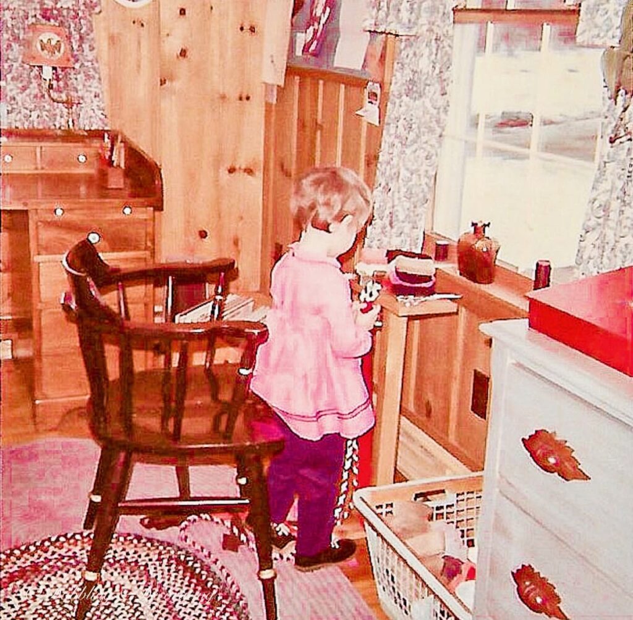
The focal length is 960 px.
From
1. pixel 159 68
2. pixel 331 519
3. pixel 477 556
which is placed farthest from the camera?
pixel 159 68

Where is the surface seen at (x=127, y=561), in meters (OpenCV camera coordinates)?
(-0.53, 0.70, 2.69)

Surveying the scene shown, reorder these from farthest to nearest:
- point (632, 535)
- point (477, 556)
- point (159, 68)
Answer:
1. point (159, 68)
2. point (477, 556)
3. point (632, 535)

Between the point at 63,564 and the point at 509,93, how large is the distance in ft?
6.23

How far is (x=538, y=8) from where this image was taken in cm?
262

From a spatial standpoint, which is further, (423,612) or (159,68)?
(159,68)

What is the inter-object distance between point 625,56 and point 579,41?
5.4 inches

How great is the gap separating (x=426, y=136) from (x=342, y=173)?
56cm

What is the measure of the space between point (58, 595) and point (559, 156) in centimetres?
179

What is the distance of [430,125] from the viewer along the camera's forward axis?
9.64ft

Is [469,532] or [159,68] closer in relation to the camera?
[469,532]

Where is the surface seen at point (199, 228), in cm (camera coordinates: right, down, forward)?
(-53, -37, 435)

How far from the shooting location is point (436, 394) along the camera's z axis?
3188 mm

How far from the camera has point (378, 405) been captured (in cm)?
276

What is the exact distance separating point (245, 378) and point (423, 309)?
1.87 feet

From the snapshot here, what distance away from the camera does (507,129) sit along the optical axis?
2969 mm

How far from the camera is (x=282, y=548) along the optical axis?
2.75 metres

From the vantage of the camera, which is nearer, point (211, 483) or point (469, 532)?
point (469, 532)

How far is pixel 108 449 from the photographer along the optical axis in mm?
2385

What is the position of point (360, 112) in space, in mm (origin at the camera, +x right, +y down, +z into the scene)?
(150, -679, 3311)

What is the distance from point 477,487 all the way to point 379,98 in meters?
1.34

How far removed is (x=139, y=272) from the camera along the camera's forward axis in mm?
2625

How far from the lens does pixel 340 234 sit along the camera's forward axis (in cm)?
249
